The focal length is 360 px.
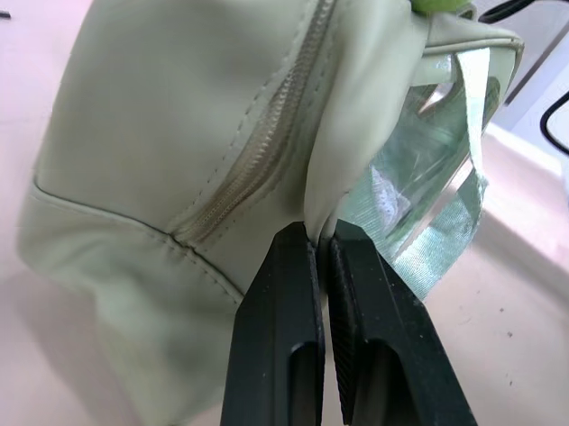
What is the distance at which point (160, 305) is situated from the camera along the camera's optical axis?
0.112 m

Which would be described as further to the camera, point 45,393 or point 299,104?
point 45,393

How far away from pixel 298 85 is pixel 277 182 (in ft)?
0.078

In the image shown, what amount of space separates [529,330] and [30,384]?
0.908 ft

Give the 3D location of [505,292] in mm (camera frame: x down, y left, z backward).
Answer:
(58, -162, -258)

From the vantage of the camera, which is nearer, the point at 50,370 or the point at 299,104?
the point at 299,104

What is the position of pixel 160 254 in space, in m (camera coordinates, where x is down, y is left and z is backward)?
(0.013, 0.038, -0.109)

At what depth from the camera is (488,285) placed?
256 mm

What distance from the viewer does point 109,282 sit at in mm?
115

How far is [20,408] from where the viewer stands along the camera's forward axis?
0.365 feet

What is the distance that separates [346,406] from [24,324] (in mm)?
119

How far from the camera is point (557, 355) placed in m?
0.226

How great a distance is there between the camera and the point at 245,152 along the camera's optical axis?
0.281ft

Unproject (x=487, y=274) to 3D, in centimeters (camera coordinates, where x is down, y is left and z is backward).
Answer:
(4.6, -15.3, -26.6)

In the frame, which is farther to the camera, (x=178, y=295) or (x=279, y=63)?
(x=178, y=295)

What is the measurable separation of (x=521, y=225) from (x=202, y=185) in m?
0.371

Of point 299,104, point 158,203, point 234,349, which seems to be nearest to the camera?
point 234,349

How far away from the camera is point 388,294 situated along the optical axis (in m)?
0.065

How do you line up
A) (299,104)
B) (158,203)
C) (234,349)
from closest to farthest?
(234,349), (299,104), (158,203)

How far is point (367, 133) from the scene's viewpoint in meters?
0.073

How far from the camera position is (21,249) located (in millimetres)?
121

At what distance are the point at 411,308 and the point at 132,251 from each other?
0.085m

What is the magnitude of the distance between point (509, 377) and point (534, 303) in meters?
0.092
